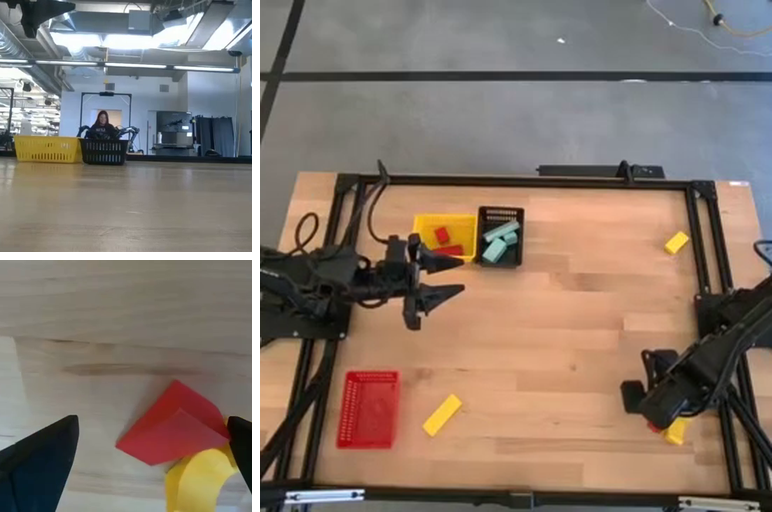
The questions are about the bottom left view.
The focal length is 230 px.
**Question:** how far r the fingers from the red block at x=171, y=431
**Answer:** Measured at the fingertips, my distance to the red block at x=171, y=431 is 10 mm.

